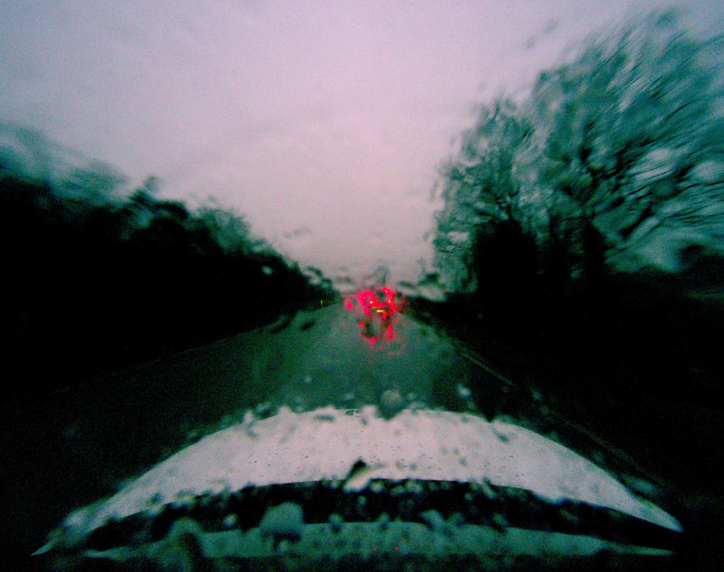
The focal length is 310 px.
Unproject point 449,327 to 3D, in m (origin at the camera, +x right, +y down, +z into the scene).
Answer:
(3.80, 1.81, 13.34)

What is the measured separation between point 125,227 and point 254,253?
13524mm

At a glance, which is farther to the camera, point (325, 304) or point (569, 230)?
point (325, 304)

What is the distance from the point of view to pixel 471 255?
82.4 feet

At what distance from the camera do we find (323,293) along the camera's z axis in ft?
134

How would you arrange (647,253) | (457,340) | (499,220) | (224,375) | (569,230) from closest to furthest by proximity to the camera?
(224,375) < (457,340) < (647,253) < (569,230) < (499,220)

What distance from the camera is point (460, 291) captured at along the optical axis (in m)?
28.1

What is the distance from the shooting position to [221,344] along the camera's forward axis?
399 inches

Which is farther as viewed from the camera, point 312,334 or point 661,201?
point 661,201

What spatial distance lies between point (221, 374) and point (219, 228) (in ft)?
60.9

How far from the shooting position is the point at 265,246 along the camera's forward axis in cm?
3445

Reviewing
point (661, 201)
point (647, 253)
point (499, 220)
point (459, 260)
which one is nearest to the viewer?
point (647, 253)

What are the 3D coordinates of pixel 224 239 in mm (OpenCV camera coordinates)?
(-10047, -3336, 22630)

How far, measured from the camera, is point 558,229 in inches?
818

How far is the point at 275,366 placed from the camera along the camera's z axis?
21.8ft

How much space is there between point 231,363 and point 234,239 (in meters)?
19.2

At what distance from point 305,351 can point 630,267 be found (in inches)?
505

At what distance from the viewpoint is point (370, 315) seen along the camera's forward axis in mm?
18653

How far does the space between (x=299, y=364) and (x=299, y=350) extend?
1851 mm

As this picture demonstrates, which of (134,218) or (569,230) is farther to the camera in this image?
(569,230)

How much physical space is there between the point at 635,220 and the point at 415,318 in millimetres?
13826

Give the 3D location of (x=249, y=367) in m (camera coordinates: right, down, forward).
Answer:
(-2.44, 1.74, 6.63)

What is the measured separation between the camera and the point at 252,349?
8827 millimetres
